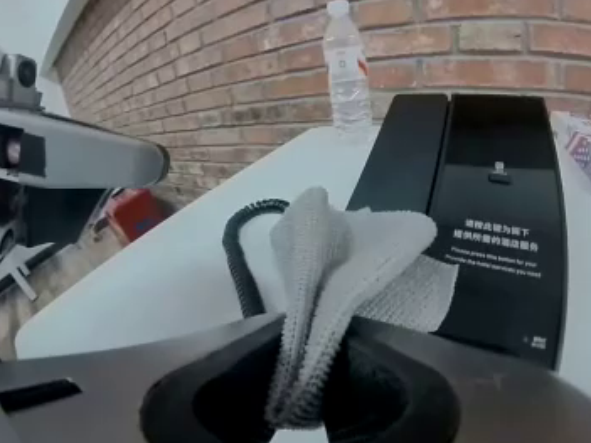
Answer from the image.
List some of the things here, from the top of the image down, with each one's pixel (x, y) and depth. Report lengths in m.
1. clear plastic water bottle: [344, 51]; 0.347 m
2. red object: [132, 214]; 1.013 m

